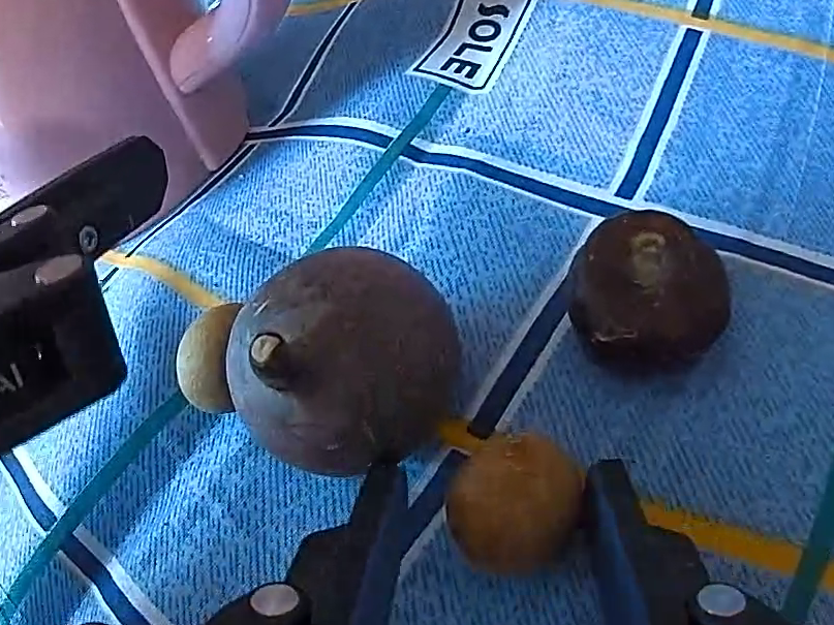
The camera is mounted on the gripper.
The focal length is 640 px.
[request] What's the distance to the small tan fruit at [515, 500] from the camera position? A rough figure will do.
[reply] 0.11 metres.
[request] I need the width of the big purple fruit at [344, 374]. A rough figure will do.
[reply] 0.05 metres.
